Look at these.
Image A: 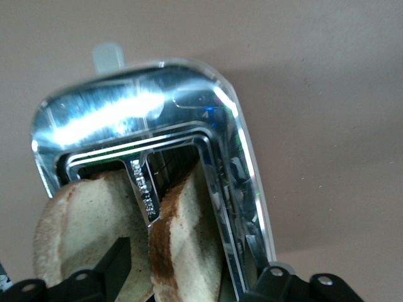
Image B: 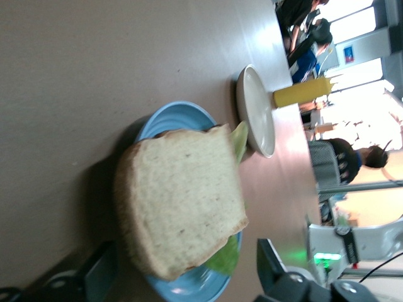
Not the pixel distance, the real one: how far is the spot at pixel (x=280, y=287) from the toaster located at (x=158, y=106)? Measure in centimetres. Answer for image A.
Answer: They're about 11.2 centimetres apart.
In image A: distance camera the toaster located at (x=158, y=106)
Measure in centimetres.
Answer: Somewhere near 14.6 centimetres.
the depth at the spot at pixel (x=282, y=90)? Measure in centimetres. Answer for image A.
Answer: Maybe 31.2 centimetres.
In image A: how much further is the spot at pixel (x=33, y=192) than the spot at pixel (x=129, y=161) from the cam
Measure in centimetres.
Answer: My estimate is 23.4 centimetres.
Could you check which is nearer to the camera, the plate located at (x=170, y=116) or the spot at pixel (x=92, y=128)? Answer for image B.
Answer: That's the spot at pixel (x=92, y=128).
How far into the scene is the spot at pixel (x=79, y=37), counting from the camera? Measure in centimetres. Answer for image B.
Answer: About 19.1 centimetres from the camera.
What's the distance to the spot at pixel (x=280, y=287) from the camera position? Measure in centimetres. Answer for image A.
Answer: About 9.9 centimetres.
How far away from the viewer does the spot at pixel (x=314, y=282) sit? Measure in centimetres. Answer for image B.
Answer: Roughly 10.6 centimetres from the viewpoint.
